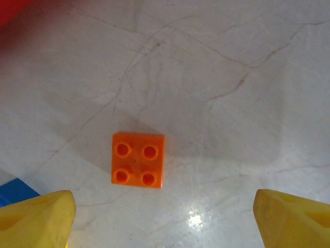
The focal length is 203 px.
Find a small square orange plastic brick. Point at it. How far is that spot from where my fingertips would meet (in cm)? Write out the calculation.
Where the fingertips would meet: pixel (163, 201), depth ~ 9.3 cm
Small square orange plastic brick: pixel (137, 166), depth ~ 12.1 cm
Forward = object depth - fingertip depth = 12.1 - 9.3 = 2.8 cm
Right of the fingertips ~ -1.5 cm
Down from the fingertips ~ -1.0 cm
Distance = sqrt(forward**2 + right**2 + down**2) = sqrt(2.8**2 + (-1.5)**2 + (-1.0)**2) = 3.3 cm
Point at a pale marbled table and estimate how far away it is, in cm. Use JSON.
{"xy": [247, 103], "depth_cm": 12.1}
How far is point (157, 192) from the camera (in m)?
0.132
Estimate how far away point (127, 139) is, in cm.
12.0
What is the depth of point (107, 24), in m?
0.122
